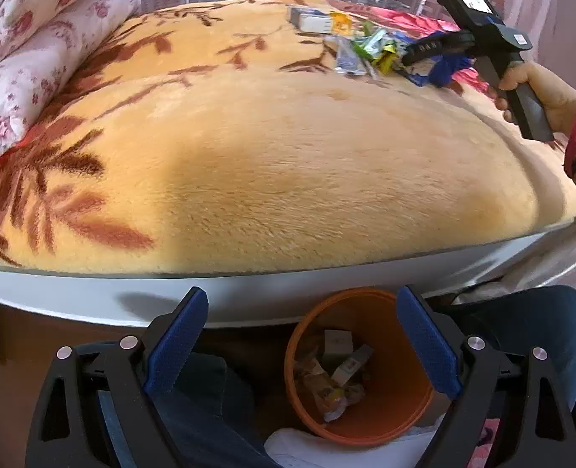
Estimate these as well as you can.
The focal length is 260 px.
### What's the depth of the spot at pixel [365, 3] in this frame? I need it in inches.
About 20.7 inches

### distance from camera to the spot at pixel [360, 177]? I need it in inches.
About 6.1 inches

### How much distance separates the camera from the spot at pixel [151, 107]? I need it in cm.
About 16.9 centimetres

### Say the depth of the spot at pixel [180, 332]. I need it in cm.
About 8.3 centimetres

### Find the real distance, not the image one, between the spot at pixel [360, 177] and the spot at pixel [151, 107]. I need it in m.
About 0.170 metres

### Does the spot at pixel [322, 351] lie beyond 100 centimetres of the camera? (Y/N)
N

